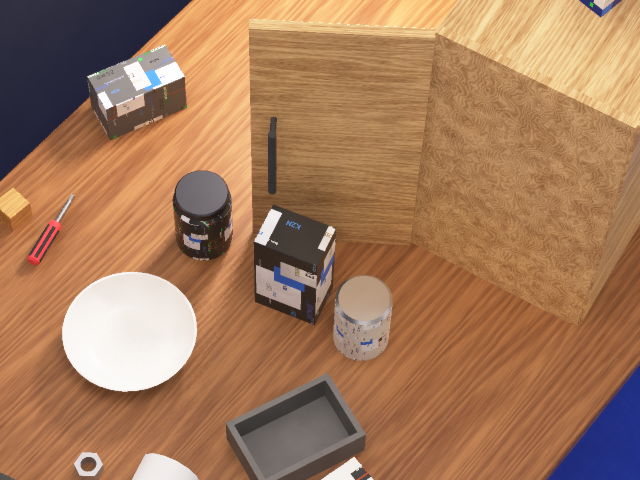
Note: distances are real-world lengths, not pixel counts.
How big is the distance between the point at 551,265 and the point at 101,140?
26.42 inches

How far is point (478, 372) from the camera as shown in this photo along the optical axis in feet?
8.216

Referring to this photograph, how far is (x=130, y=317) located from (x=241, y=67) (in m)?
0.436

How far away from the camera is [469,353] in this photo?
251.8 centimetres

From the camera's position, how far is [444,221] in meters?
2.510

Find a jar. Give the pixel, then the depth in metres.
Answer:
(203,215), 2.479 metres

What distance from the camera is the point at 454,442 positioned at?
2.453 metres

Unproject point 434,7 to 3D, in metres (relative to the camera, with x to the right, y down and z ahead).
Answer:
(0.170, -0.344, 2.805)

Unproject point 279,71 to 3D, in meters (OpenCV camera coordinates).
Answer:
(-0.048, -0.201, 2.256)

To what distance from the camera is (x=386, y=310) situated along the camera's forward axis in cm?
242.4

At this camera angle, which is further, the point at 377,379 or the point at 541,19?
the point at 377,379

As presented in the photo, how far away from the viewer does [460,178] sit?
240.5 centimetres

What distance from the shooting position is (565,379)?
2.502m

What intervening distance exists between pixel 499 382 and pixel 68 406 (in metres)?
0.566

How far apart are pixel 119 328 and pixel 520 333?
536 millimetres

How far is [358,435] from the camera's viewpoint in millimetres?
2402

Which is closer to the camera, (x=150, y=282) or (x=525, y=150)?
(x=525, y=150)

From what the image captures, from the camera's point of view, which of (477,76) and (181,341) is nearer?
(477,76)
